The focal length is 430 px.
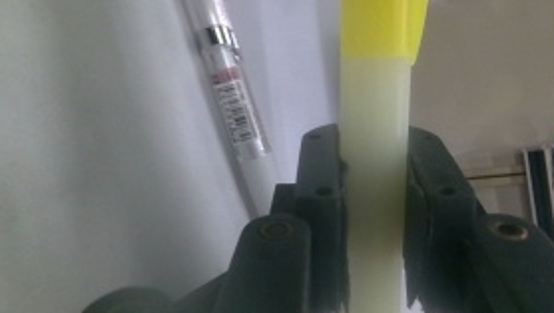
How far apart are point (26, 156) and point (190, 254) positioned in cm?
5.0

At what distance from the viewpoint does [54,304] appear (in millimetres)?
96

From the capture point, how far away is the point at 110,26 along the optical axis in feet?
0.371

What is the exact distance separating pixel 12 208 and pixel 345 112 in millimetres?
67

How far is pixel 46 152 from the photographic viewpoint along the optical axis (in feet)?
0.319

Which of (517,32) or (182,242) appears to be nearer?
(182,242)

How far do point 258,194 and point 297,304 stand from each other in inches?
3.63

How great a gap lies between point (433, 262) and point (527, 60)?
14.4 cm

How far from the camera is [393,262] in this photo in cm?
8.9

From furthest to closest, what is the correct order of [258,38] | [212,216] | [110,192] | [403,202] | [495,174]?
[495,174], [258,38], [212,216], [110,192], [403,202]

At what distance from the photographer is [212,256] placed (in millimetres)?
133

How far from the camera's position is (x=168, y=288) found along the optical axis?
11.9 cm

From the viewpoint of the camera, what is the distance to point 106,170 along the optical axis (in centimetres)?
10.8

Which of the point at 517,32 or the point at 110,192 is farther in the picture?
the point at 517,32

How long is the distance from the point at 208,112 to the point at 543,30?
0.146 m

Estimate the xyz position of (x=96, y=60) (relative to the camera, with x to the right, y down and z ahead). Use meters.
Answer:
(-0.043, -0.023, 0.109)

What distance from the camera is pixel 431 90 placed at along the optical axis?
0.200 m

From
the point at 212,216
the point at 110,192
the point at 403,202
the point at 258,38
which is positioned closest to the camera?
the point at 403,202

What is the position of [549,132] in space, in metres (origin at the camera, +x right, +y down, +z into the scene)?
(0.119, -0.010, 0.176)

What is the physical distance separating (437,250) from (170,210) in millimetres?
75

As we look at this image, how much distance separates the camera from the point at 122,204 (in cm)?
11.0

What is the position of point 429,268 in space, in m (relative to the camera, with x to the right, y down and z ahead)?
(0.027, 0.020, 0.074)

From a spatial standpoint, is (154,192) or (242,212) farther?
(242,212)
